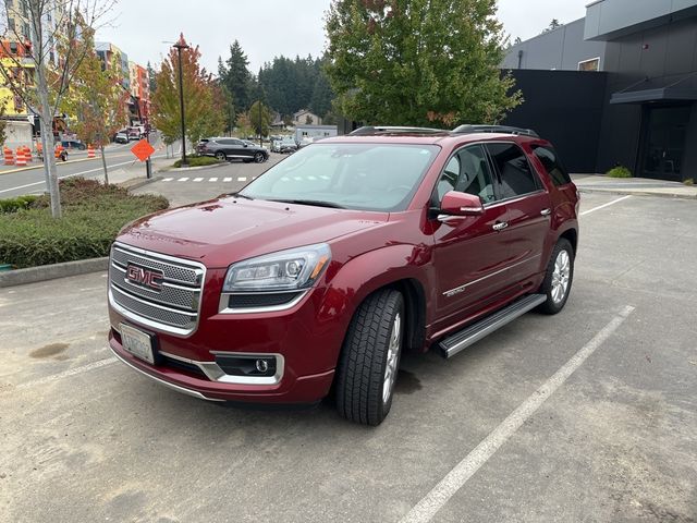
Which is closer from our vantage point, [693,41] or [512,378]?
[512,378]

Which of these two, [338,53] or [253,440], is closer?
[253,440]

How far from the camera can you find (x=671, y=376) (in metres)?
4.33

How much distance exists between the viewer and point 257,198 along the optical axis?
4141 millimetres

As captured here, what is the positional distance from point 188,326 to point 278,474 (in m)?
0.92

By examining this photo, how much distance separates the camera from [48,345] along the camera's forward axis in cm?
468

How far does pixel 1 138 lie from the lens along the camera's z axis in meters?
24.5

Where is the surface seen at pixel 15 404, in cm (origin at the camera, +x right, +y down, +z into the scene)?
(-219, 94, 368)

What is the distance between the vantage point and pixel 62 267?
704cm

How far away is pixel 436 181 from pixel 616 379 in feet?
6.80

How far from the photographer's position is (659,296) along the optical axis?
655 centimetres

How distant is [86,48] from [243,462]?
9151 mm

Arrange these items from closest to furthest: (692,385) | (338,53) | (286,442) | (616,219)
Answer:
(286,442) → (692,385) → (616,219) → (338,53)

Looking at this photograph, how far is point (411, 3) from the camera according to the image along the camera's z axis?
53.0 feet

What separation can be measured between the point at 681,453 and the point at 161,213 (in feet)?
11.8

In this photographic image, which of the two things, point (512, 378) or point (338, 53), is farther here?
point (338, 53)

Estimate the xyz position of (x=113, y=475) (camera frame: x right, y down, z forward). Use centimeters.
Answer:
(-123, 112, 293)

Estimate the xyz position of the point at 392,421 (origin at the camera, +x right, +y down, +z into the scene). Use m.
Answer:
(0.28, 1.01, 3.54)

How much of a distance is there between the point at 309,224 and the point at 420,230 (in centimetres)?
77

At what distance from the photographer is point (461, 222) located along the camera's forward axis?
3.94 metres

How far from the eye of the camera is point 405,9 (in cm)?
1641

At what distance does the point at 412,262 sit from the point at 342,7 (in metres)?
16.0

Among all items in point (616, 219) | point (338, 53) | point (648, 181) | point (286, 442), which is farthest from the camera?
point (648, 181)
